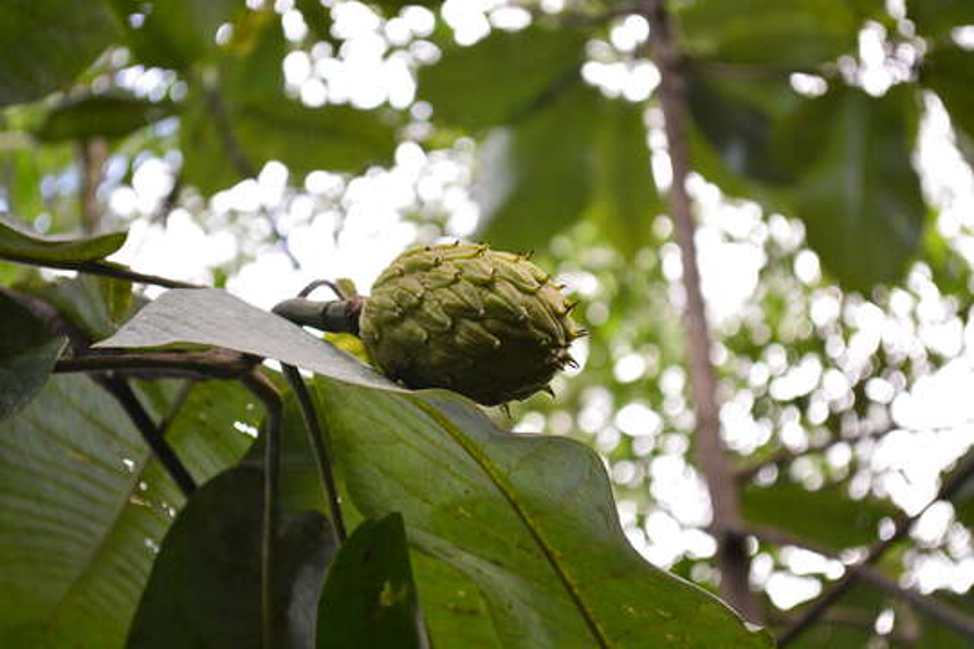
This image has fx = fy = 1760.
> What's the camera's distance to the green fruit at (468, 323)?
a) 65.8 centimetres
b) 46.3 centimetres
a) 65.8 centimetres
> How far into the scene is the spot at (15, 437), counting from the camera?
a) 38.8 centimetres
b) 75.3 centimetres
b) 75.3 centimetres
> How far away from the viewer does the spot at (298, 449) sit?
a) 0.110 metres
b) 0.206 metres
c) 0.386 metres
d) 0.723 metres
d) 0.723 metres
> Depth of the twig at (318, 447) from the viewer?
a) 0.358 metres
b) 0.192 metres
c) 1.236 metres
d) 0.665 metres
d) 0.665 metres
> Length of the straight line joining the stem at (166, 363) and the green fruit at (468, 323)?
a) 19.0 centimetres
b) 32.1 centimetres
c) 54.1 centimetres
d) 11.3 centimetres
d) 11.3 centimetres
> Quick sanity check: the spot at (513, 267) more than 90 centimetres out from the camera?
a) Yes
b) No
b) No
